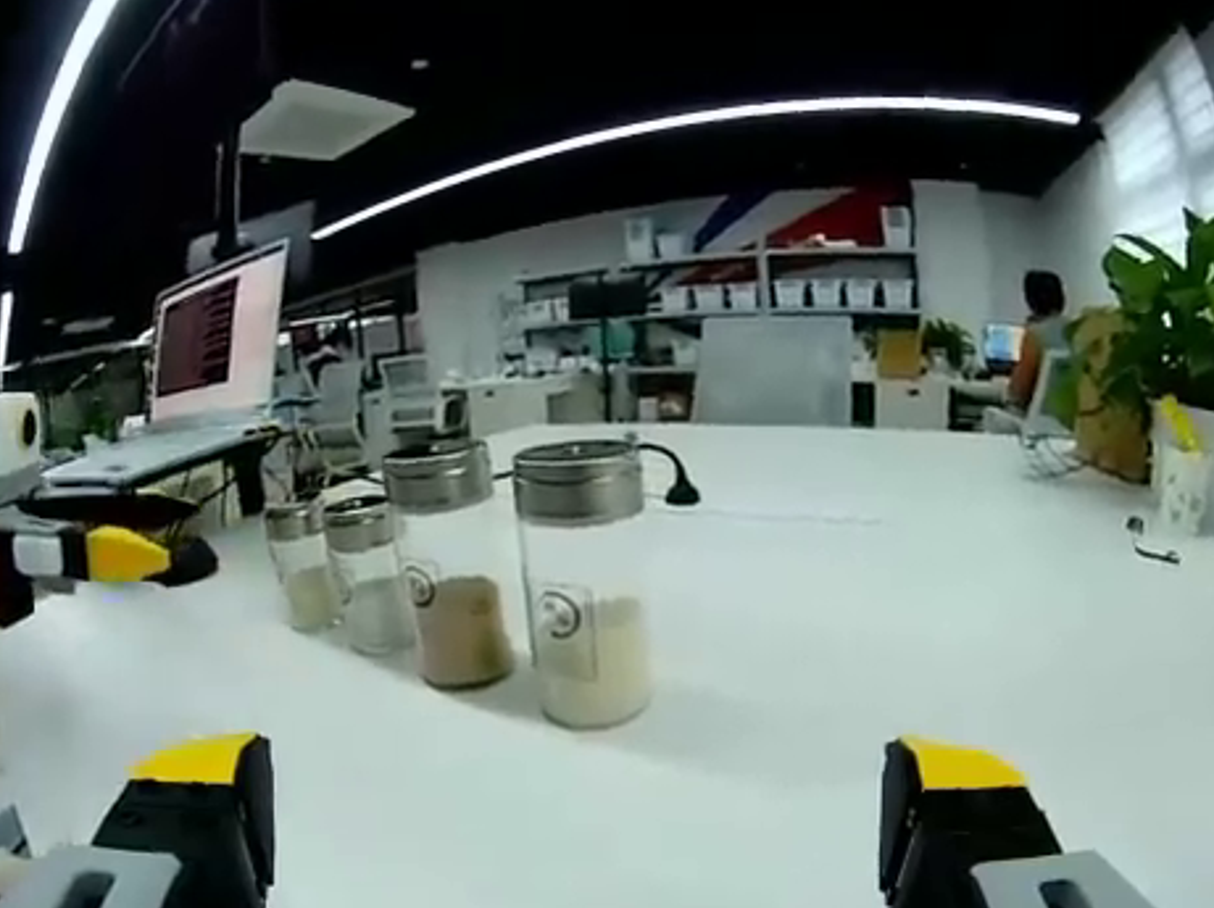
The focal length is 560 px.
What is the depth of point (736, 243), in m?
4.777
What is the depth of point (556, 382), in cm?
402.8
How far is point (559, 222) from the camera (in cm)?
523.8
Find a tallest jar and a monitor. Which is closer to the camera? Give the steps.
Tallest jar: at (578, 485), depth: about 21.2 cm
Monitor: at (214, 319), depth: about 64.2 cm
Comparison: 21.2 < 64.2
Closer: tallest jar
